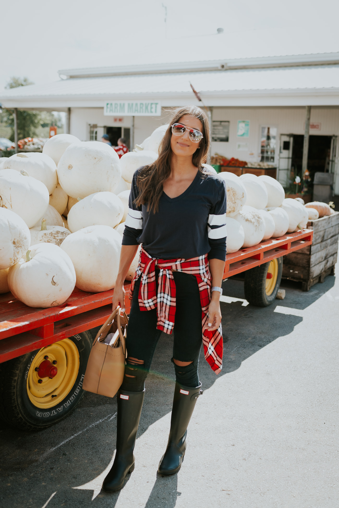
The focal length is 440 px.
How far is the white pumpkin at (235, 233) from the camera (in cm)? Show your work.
Opposite edges: (232, 217), (233, 252)
Physical size ≈ 36.8 cm
Size in the image = √((233 - 232)² + (252 - 217)²) = 35 px
Distance = focal length × physical size / size in the image = 440 × 36.8 / 35 = 462.6 cm
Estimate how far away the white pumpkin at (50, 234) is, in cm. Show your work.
Opposite edges: (30, 232), (70, 233)
Physical size ≈ 32.7 cm
Size in the image = √((70 - 30)² + (233 - 232)²) = 40 px
Distance = focal length × physical size / size in the image = 440 × 32.7 / 40 = 359.7 cm
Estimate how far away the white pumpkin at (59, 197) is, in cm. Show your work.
Opposite edges: (49, 195), (64, 210)
Physical size ≈ 20.4 cm
Size in the image = √((64 - 49)² + (210 - 195)²) = 21 px
Distance = focal length × physical size / size in the image = 440 × 20.4 / 21 = 427.4 cm
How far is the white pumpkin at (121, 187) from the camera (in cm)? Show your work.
Opposite edges: (123, 179), (115, 194)
Physical size ≈ 18.0 cm
Size in the image = √((123 - 115)² + (194 - 179)²) = 17 px
Distance = focal length × physical size / size in the image = 440 × 18.0 / 17 = 465.9 cm
